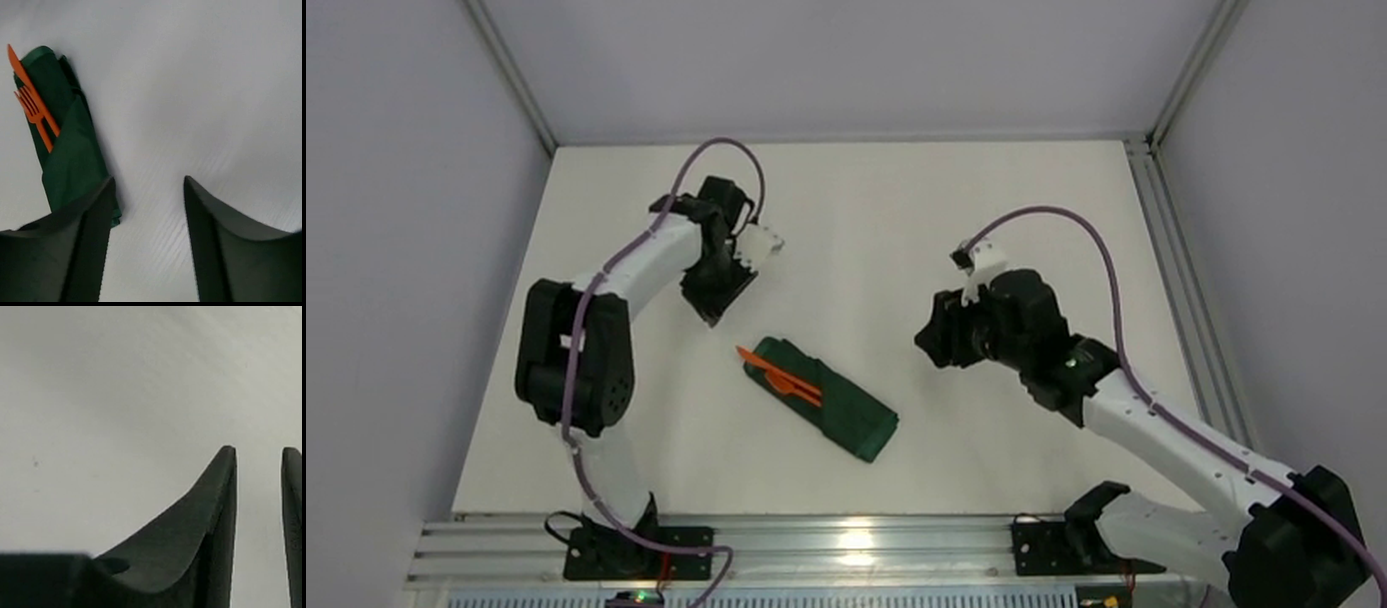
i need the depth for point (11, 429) 24.2 centimetres
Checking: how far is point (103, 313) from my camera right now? 18.5 centimetres
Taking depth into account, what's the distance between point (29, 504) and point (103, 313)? 12.7 centimetres
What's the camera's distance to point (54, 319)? 19.1 centimetres
